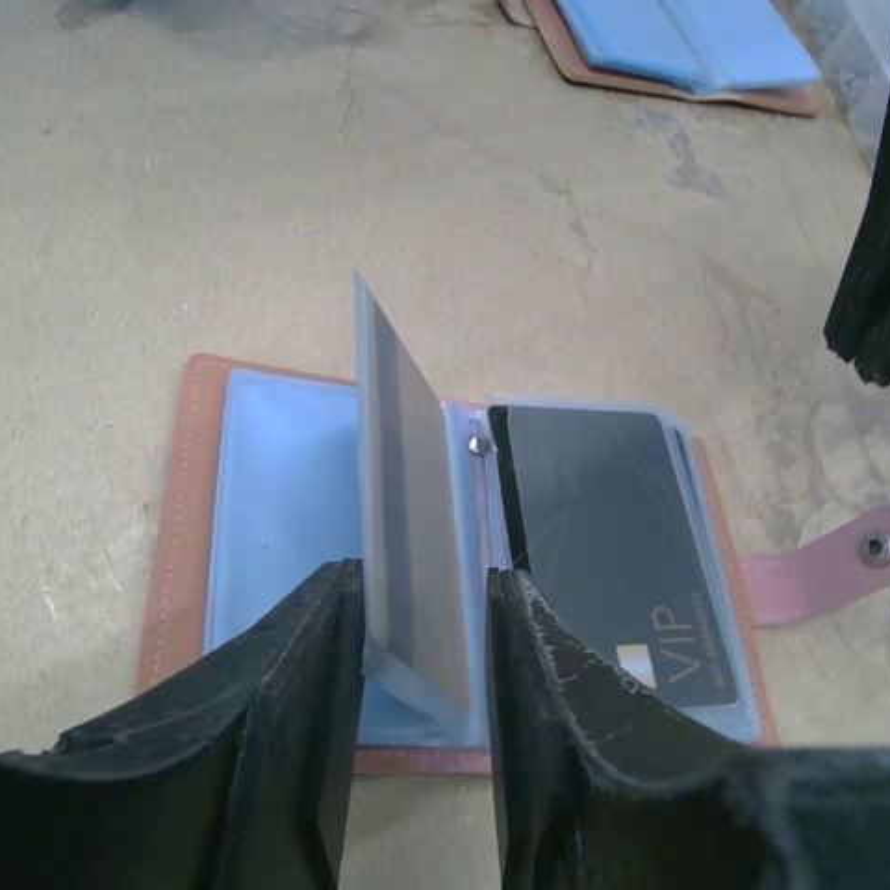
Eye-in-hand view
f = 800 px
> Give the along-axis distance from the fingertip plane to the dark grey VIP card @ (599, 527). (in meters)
0.046 meters
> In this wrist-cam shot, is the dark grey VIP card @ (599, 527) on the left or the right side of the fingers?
Right
